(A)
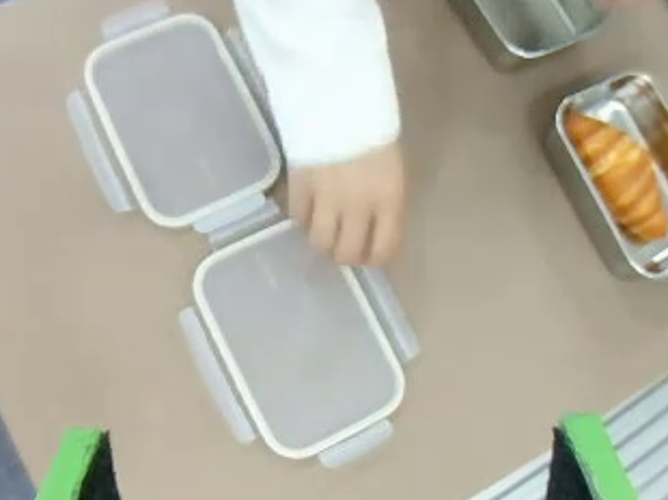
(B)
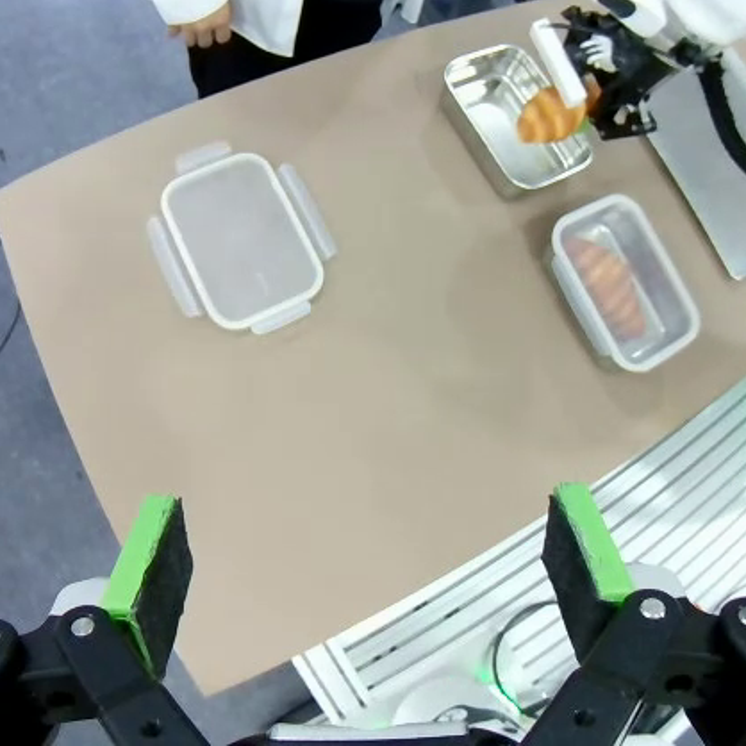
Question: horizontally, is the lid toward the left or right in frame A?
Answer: left

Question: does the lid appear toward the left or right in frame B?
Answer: left

